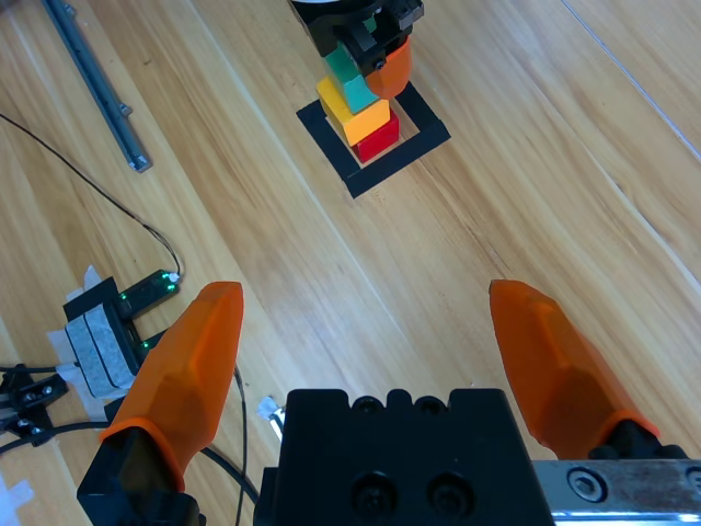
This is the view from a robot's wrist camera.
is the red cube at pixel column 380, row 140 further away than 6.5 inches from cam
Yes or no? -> yes
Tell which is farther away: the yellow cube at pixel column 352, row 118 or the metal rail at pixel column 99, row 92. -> the metal rail
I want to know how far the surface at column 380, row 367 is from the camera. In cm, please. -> 35.8 centimeters
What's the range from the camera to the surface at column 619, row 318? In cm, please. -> 34.1 centimeters
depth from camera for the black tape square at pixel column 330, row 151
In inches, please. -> 15.4 inches
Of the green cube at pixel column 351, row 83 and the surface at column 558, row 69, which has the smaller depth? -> the green cube at pixel column 351, row 83
